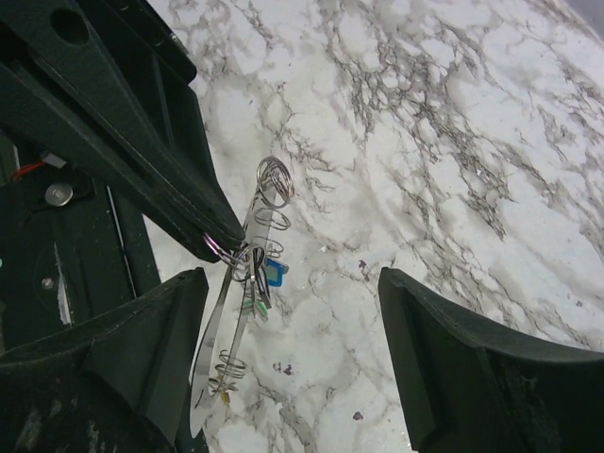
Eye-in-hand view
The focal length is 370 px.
Guess how far the spot at [46, 387] is from the lens. Round it.
6 centimeters
please estimate depth for the spot at [20, 252]
Round it.
39 centimeters
Check whether the distance from the camera to the spot at [176, 128] exceeds 30 centimeters.
no
How far off is the spot at [335, 314] from whoever took this picture? Round it.
39 centimeters
At what distance from the camera does the spot at [405, 69] appear? Round it.
52 centimeters
How much is the distance from the spot at [46, 387] to the spot at [405, 69]? Round it.
55 centimeters
what is distance of the spot at [390, 289] to the camera
Round it.
13 centimeters
What's the distance from my viewpoint to the spot at [168, 182]? Round it.
12 centimeters
